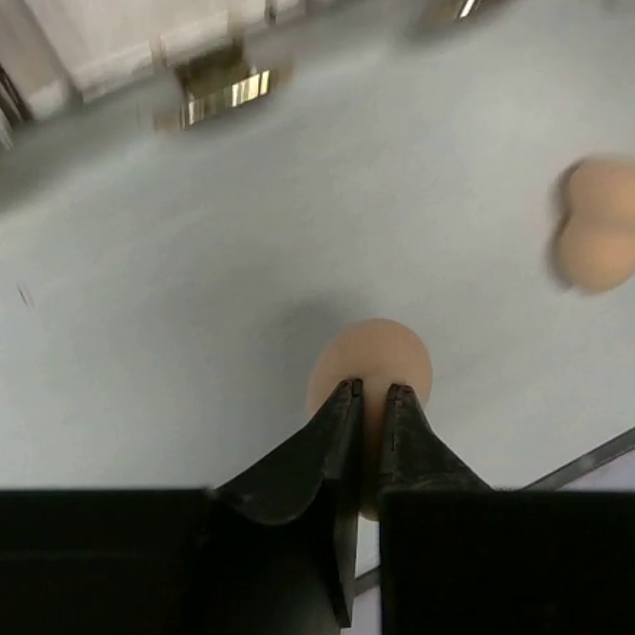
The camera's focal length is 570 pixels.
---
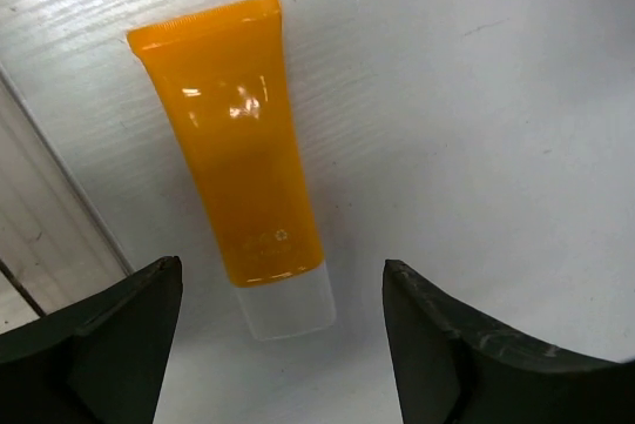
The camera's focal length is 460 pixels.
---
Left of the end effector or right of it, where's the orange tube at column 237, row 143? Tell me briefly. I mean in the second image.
Left, no doubt.
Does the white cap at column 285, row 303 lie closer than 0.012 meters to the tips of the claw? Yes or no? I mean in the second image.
no
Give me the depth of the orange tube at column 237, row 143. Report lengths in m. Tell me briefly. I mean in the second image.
Depth: 0.143 meters.
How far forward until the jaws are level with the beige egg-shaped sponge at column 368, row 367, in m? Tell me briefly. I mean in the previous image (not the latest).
About 0.005 meters.
